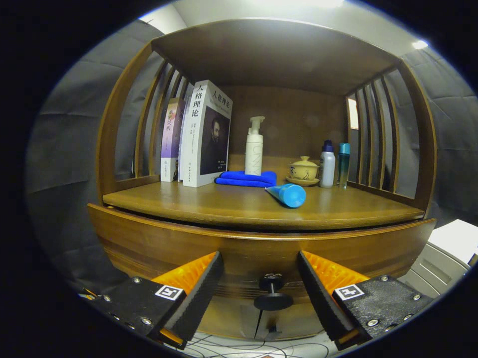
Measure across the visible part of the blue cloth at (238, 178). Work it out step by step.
Physical size ≈ 13.5 cm
Opposite edges: (216, 178), (276, 179)
Size in the image = √((276 - 216)² + (179 - 178)²) = 60 px
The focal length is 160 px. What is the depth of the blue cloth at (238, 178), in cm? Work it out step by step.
Depth = focal length · physical size / size in the image = 160 · 13.5 / 60 = 36.0 cm
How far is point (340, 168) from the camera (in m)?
0.415
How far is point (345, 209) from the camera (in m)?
0.209
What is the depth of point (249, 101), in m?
0.459
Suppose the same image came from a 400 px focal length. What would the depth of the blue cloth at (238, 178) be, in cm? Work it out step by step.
Depth = focal length · physical size / size in the image = 400 · 13.5 / 60 = 90.0 cm
